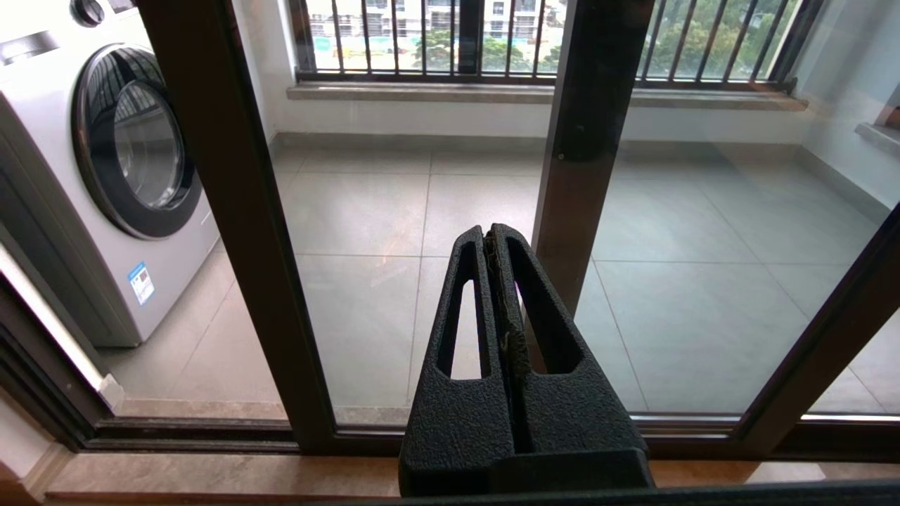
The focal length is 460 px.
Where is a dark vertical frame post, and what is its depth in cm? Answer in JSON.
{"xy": [607, 23], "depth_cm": 48.3}
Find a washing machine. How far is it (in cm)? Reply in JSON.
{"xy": [104, 208], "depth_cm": 103.0}
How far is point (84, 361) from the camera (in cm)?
100.8
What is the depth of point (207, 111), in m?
0.52
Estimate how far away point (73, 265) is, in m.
1.04
